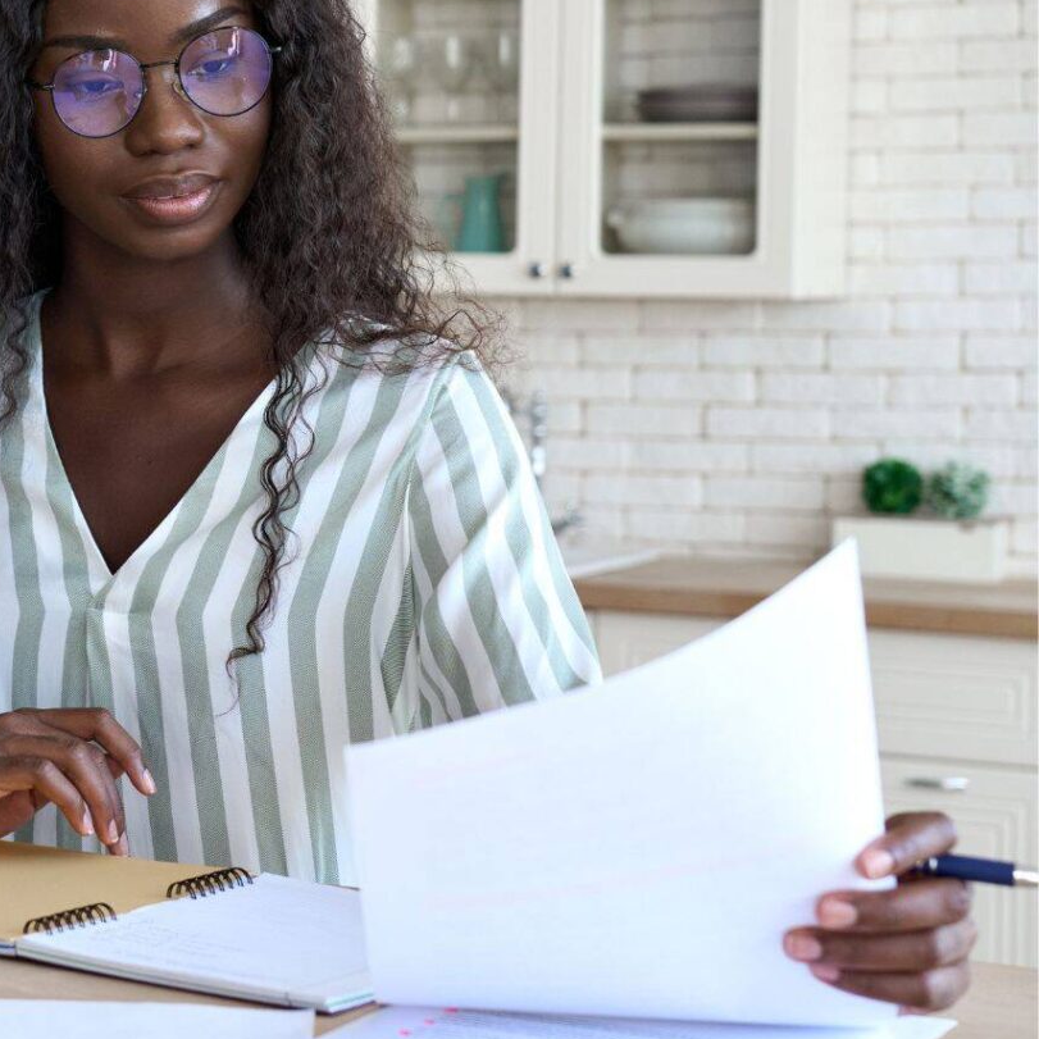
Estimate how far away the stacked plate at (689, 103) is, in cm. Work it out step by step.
Edges: (635, 104), (758, 102)
Actual size ~ 23.3 cm
Size in the image = sqrt((758 - 635)**2 + (104 - 102)**2) = 123 px
Focal length ~ 1930 px
Depth = focal length * actual size / size in the image = 1930 * 23.3 / 123 = 365.6 cm
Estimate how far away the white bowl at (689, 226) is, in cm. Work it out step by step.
Edges: (605, 226), (754, 226)
Actual size ~ 28.2 cm
Size in the image = 754 - 605 = 149 px
Depth = focal length * actual size / size in the image = 1930 * 28.2 / 149 = 365.3 cm
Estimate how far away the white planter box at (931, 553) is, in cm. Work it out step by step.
Edges: (832, 543), (1008, 550)
Actual size ~ 33.0 cm
Size in the image = sqrt((1008 - 832)**2 + (550 - 543)**2) = 176 px
Depth = focal length * actual size / size in the image = 1930 * 33.0 / 176 = 361.9 cm
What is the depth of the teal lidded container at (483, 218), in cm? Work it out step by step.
Edges: (480, 174), (480, 253)
Actual size ~ 15.5 cm
Size in the image = 253 - 174 = 79 px
Depth = focal length * actual size / size in the image = 1930 * 15.5 / 79 = 378.7 cm
